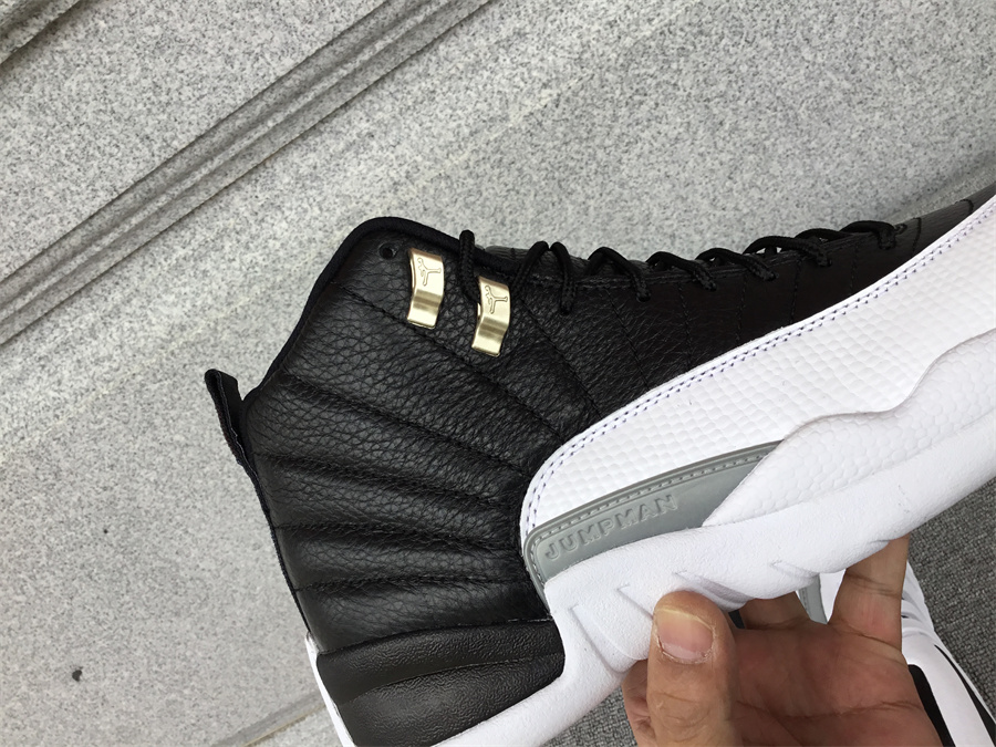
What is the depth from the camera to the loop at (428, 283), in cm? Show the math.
Opposite edges: (428, 252), (424, 327)
Real size across the view ~ 2.4 cm
Apparent size = sqrt((428 - 424)**2 + (327 - 252)**2) = 75 px
Focal length ~ 890 px
Distance = focal length * real size / apparent size = 890 * 2.4 / 75 = 28.5 cm
